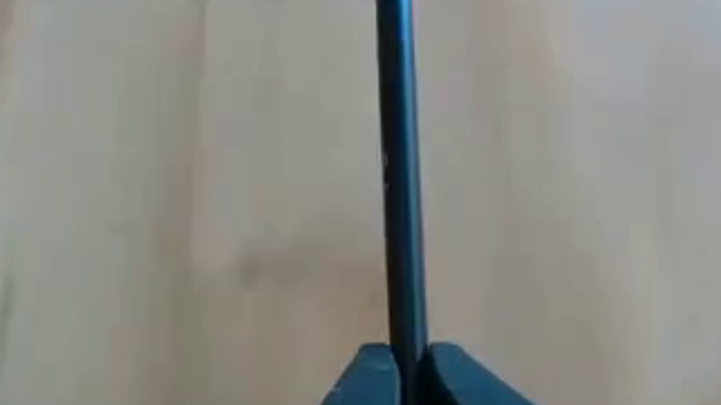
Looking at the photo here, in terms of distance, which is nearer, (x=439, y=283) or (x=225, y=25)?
(x=439, y=283)

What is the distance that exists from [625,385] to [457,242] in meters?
0.042

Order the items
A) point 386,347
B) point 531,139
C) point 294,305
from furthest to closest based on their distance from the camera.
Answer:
1. point 531,139
2. point 294,305
3. point 386,347

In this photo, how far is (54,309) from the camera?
0.142 metres

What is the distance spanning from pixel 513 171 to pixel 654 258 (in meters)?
0.034

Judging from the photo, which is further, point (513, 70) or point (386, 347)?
point (513, 70)

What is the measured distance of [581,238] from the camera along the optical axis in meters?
0.150

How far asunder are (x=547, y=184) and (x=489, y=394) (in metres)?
0.080

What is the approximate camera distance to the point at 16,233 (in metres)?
0.151

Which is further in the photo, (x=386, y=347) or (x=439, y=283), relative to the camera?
(x=439, y=283)

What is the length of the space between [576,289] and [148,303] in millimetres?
85

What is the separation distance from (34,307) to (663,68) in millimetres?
148

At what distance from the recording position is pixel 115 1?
0.186 meters

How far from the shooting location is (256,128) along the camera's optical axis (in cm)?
16.5

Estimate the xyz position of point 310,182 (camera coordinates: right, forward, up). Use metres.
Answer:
(-0.011, 0.158, 0.004)

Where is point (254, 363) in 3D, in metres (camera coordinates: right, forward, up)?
(-0.020, 0.136, -0.031)

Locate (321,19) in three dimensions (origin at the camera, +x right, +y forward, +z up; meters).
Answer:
(-0.010, 0.182, 0.044)

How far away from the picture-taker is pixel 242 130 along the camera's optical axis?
16.5 cm

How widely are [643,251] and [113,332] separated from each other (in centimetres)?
10.7

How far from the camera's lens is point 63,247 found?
0.491 ft

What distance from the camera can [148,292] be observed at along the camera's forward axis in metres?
0.144

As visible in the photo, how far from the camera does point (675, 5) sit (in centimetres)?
18.4

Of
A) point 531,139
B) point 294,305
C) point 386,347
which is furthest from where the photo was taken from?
point 531,139
